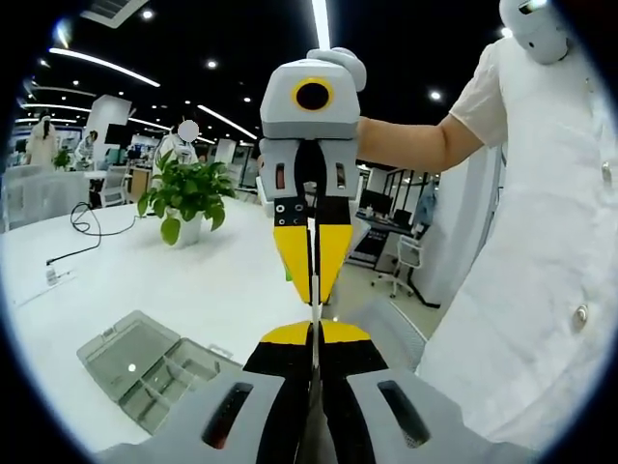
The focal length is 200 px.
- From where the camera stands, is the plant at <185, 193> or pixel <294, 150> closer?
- Pixel <294, 150>
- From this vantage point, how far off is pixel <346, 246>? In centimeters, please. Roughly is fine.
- About 12 cm
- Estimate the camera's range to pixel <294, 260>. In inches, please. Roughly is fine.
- About 5 in
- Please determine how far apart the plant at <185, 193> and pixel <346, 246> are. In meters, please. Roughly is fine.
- About 0.61 m
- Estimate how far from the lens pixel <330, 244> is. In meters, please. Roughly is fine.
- About 0.12 m
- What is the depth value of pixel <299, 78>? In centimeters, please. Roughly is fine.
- About 11 cm
